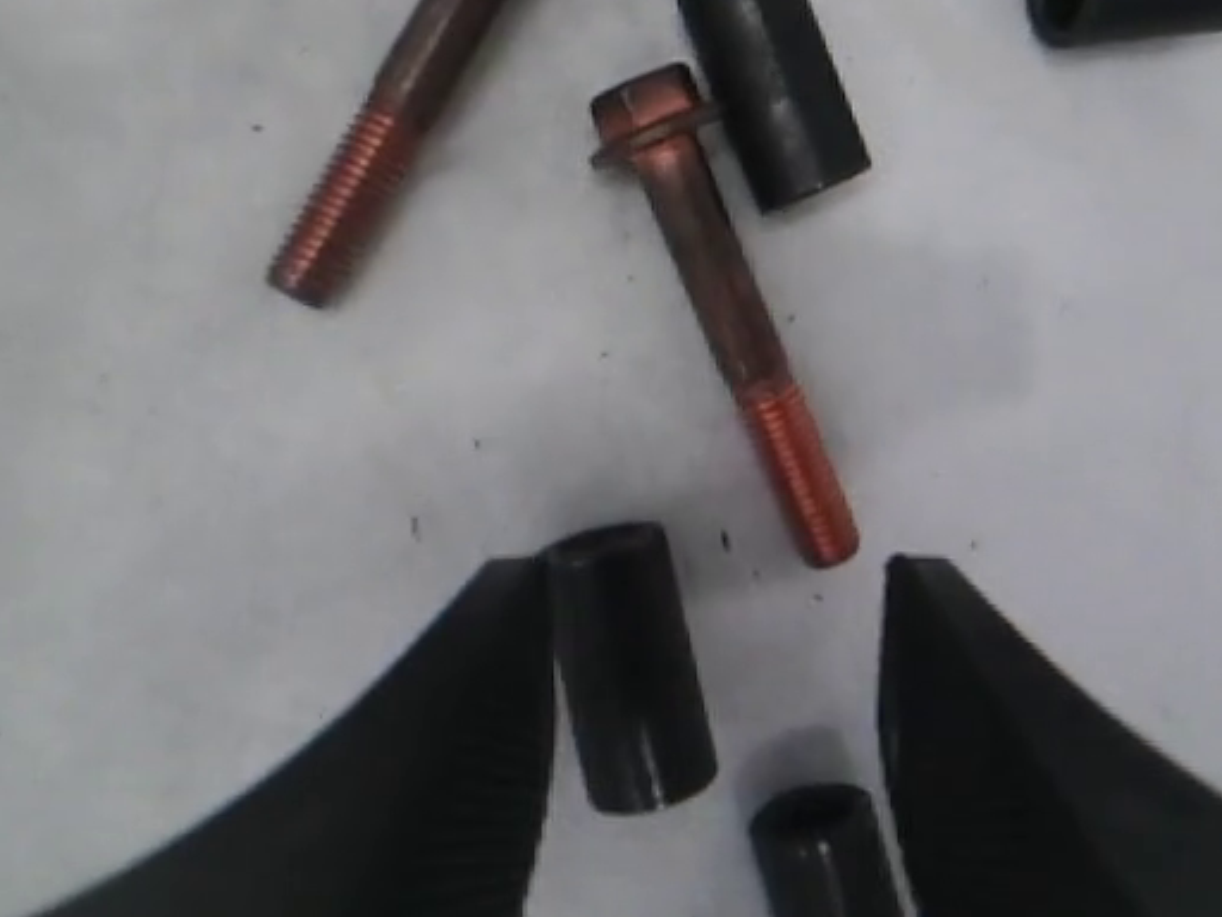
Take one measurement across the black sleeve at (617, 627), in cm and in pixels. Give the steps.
Real size ~ 3.5 cm
Opposite edges: (595, 528), (658, 807)
Size in pixels = sqrt((658 - 595)**2 + (807 - 528)**2) = 286 px
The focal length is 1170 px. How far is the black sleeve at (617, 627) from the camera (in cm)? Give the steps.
Distance = focal length * real size / size in pixels = 1170 * 3.5 / 286 = 14.3 cm
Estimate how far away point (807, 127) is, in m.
0.159
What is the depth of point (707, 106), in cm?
15.5
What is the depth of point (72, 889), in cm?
14.3
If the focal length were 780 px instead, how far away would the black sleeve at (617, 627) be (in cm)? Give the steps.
Distance = focal length * real size / size in pixels = 780 * 3.5 / 286 = 9.5 cm
